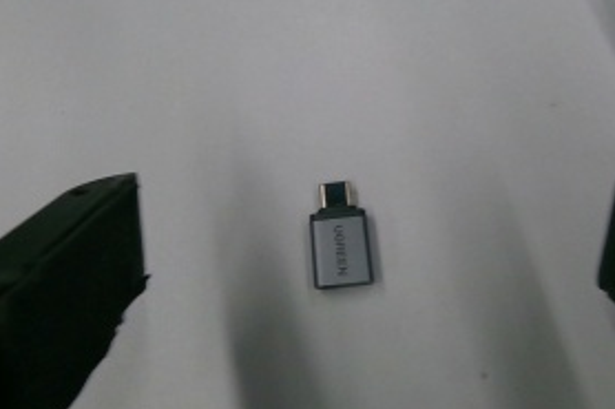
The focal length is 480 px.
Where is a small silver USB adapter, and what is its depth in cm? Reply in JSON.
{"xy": [337, 246], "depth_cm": 11.8}
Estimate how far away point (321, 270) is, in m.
0.12
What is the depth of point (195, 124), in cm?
14.1
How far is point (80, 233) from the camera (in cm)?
6.3
